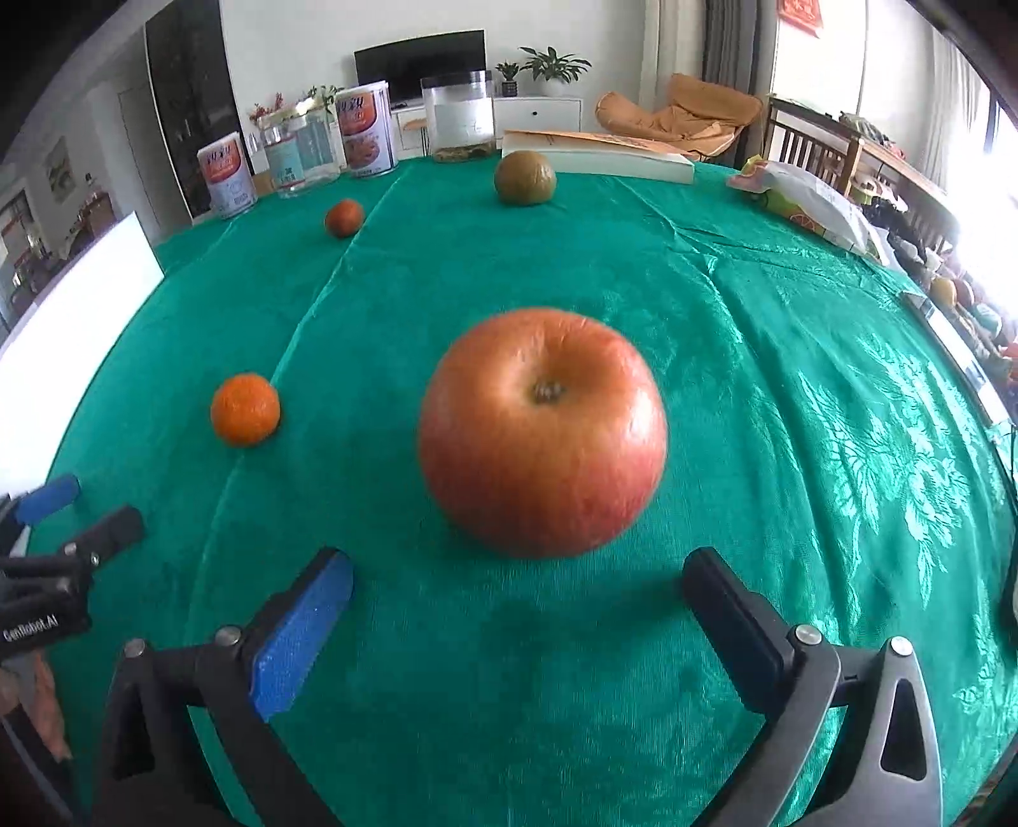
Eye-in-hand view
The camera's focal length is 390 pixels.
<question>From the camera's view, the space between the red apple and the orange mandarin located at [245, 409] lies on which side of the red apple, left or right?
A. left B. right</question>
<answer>A</answer>
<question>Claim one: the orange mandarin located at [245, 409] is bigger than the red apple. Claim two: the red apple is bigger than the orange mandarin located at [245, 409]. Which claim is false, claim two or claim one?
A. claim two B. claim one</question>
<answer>B</answer>
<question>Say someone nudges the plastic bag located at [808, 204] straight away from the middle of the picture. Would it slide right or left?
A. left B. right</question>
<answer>B</answer>
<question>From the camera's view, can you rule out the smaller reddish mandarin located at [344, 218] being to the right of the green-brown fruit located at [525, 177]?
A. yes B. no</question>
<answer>A</answer>
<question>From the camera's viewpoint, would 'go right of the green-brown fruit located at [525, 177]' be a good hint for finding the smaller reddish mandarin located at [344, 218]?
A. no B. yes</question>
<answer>A</answer>
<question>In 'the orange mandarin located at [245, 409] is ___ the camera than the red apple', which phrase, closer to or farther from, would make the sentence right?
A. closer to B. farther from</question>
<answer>B</answer>
